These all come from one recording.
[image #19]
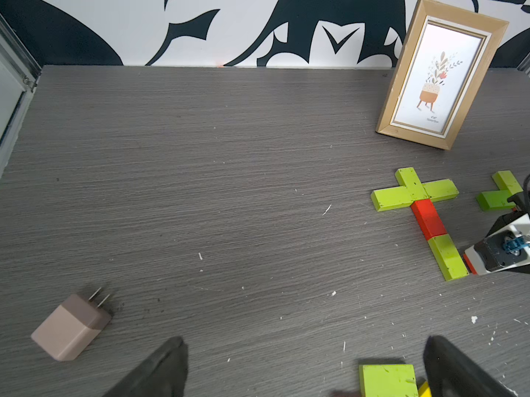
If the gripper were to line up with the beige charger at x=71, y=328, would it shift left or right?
left
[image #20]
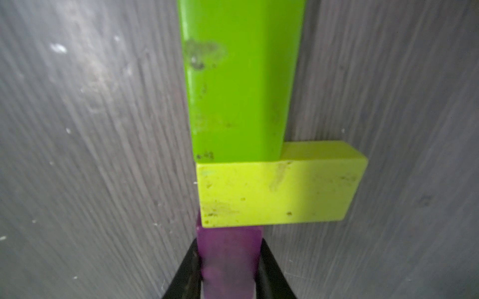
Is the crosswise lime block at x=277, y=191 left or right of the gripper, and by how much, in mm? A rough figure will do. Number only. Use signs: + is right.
16
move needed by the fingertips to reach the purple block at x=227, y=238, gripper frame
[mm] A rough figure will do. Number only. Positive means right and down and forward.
(-2, -24, -14)
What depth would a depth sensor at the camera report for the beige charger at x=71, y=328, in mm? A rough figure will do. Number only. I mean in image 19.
242
